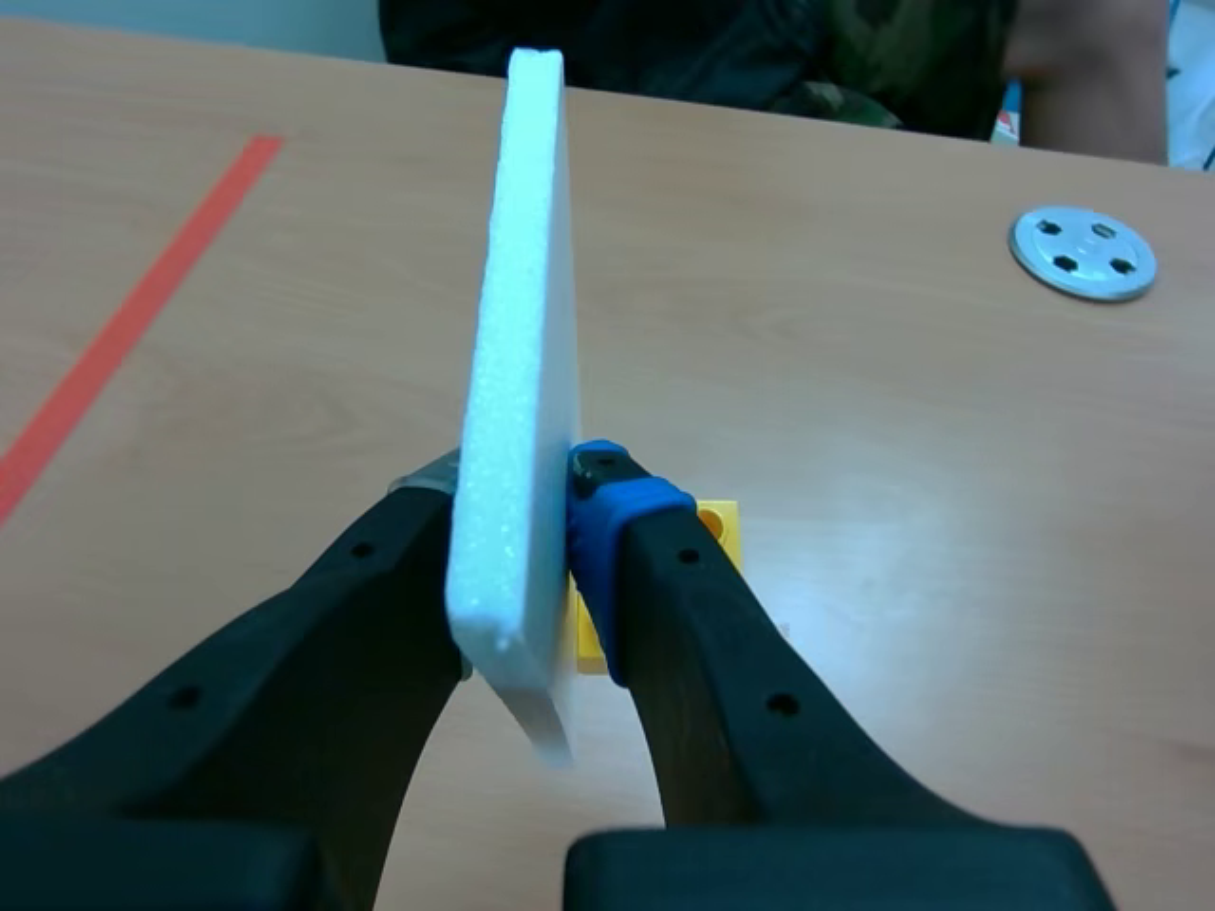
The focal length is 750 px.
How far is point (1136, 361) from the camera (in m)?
0.382
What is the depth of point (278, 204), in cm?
41.3
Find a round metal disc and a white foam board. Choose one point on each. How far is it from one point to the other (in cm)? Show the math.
Round metal disc: pixel (1083, 253), depth ≈ 41.4 cm
White foam board: pixel (515, 342), depth ≈ 8.4 cm
Difference across the image ≈ 29.1 cm
Depth difference = 41.4 − 8.4 = 33.0 cm
Straight-line distance = √(difference across the image² + depth difference²) = √(29.1² + 33.0²) = 44.0 cm
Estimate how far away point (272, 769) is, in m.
0.067
